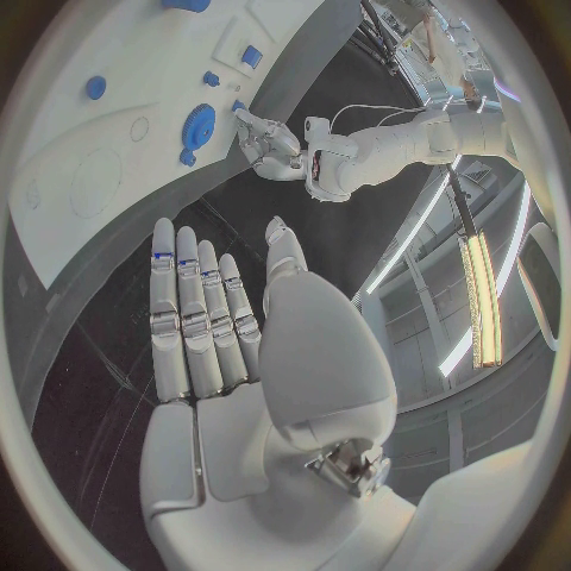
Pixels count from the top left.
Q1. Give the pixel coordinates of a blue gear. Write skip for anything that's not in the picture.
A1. <199, 124>

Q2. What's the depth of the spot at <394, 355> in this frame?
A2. 2.014 m

